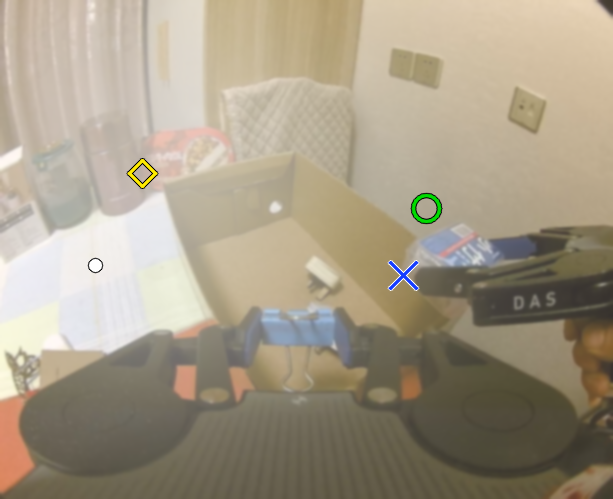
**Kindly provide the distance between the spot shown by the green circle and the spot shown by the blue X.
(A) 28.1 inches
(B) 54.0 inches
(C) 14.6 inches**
(A) 28.1 inches

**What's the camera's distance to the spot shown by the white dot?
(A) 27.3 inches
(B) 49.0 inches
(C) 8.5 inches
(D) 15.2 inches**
(D) 15.2 inches

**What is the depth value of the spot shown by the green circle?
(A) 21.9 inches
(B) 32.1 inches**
(B) 32.1 inches

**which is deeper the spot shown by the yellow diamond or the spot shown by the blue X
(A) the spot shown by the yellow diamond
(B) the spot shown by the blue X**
(A) the spot shown by the yellow diamond

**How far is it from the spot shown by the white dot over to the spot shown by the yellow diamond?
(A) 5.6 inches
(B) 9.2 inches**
(B) 9.2 inches

